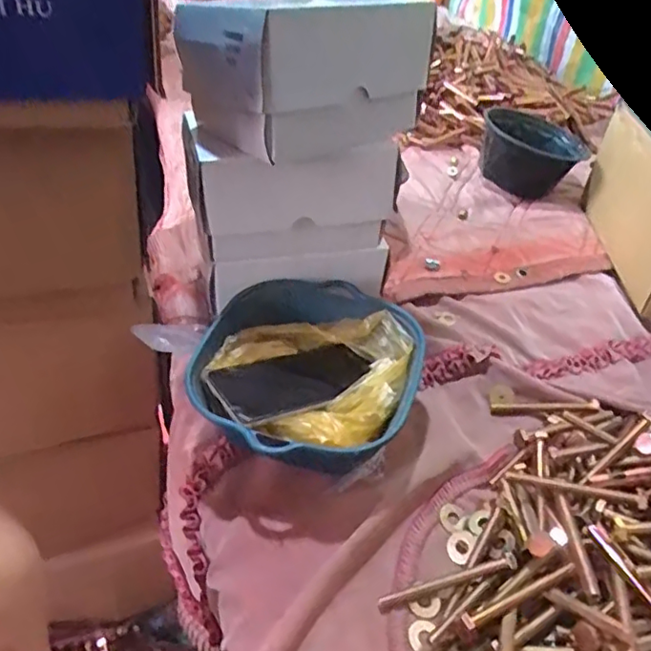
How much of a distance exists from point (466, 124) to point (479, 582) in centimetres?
80.3

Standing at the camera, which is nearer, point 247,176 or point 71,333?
point 247,176

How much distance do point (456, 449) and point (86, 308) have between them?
0.35 m

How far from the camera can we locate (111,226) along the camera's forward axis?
2.230 feet

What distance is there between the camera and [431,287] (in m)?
0.71

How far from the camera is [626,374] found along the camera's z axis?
62.7 cm

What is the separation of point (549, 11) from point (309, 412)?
134.0 cm

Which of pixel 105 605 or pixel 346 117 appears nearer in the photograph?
pixel 346 117

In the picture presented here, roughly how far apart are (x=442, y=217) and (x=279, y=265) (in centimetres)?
36.0

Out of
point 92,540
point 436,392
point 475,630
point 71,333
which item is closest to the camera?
point 475,630

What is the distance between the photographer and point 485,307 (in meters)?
0.69

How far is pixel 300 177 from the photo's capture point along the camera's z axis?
0.50 metres

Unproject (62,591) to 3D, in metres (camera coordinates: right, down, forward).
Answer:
(-0.335, 0.338, 0.748)

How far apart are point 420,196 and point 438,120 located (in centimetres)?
23.4

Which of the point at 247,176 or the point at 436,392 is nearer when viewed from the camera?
the point at 247,176

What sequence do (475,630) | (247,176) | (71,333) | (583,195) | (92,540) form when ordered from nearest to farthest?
1. (475,630)
2. (247,176)
3. (71,333)
4. (92,540)
5. (583,195)

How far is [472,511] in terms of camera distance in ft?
1.64

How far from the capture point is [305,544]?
17.89 inches

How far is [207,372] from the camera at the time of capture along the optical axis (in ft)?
1.64

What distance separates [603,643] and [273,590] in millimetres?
220

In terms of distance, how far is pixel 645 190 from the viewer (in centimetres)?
70.0

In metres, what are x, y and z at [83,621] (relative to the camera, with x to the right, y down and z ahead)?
(-0.325, 0.399, 0.790)

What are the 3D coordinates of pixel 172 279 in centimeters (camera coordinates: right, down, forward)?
(-16.2, -4.9, 62.0)
